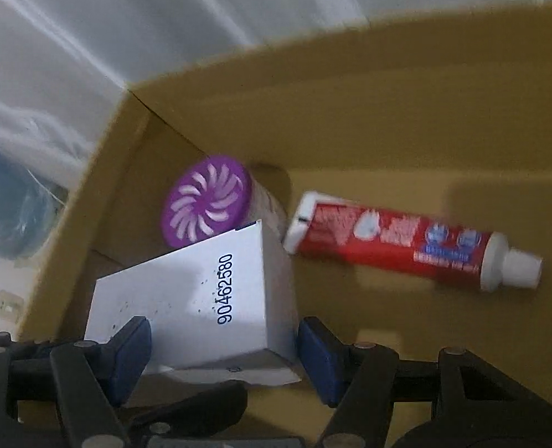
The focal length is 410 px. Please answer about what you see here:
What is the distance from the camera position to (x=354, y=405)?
0.224 ft

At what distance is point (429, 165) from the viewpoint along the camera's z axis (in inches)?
9.26

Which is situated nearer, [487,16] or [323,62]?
[487,16]

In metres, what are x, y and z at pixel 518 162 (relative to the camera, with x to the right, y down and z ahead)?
(0.142, -0.034, 0.201)

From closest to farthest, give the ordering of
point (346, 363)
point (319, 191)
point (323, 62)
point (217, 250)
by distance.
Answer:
point (346, 363) → point (217, 250) → point (323, 62) → point (319, 191)

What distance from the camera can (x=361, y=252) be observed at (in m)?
0.22

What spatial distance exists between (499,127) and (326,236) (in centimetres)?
11.8

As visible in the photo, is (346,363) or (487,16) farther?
(487,16)

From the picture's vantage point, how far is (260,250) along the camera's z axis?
0.404ft

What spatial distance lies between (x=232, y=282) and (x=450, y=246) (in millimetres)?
122

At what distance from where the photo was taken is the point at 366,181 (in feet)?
0.85

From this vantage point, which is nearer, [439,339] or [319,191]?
[439,339]

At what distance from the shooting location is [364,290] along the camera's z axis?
0.23 m

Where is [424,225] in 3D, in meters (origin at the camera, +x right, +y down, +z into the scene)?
(0.078, 0.001, 0.201)

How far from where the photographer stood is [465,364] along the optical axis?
79 millimetres

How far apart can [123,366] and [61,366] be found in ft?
0.08

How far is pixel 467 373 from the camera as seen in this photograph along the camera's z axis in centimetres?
7.8

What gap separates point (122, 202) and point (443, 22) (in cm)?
23.0

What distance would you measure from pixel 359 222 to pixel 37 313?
0.21 meters

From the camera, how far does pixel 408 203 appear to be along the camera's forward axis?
0.24 meters

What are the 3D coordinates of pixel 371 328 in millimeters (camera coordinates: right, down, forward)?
(56, 59, 223)

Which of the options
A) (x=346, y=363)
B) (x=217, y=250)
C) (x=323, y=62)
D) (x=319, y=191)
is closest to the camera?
(x=346, y=363)
